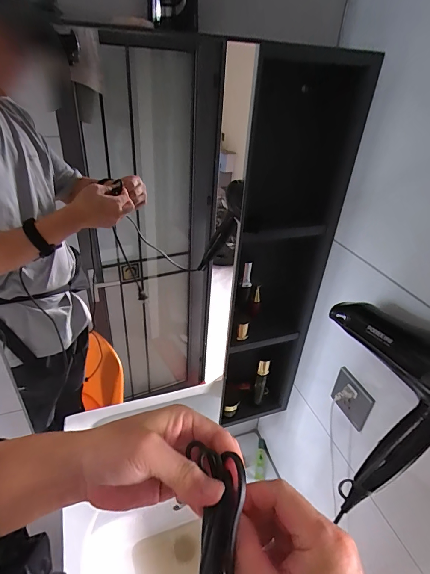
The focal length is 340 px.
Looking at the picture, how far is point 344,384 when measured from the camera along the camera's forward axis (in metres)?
0.640

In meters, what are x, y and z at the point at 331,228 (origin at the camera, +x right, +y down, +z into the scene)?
(0.217, -0.109, 0.628)

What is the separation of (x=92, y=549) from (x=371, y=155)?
1.057 metres

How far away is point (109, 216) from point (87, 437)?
0.536m

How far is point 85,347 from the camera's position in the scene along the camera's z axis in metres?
1.059

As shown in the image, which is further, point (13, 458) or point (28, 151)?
point (28, 151)

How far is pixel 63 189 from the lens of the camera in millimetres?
960

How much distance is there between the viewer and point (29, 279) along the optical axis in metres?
0.781

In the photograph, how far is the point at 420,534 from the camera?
2.697ft

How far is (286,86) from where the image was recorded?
44.8 cm

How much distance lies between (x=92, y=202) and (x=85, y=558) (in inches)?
32.76

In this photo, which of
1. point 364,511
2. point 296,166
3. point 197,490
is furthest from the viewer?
point 364,511

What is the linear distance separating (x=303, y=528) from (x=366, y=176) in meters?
0.507

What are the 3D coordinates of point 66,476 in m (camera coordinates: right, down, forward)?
(-0.112, 0.143, 0.255)

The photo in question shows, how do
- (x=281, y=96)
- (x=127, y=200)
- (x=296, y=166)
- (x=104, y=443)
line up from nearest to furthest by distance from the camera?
(x=104, y=443), (x=281, y=96), (x=296, y=166), (x=127, y=200)

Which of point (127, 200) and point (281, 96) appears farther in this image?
point (127, 200)

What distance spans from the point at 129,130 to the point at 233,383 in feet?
4.964

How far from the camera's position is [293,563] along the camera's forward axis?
204 mm

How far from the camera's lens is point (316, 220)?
614mm

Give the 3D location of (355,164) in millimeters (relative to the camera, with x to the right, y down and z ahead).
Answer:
(231, -201, 555)

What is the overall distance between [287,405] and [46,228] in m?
0.714

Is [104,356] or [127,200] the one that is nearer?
[127,200]

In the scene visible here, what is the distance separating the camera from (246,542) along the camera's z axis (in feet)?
0.697
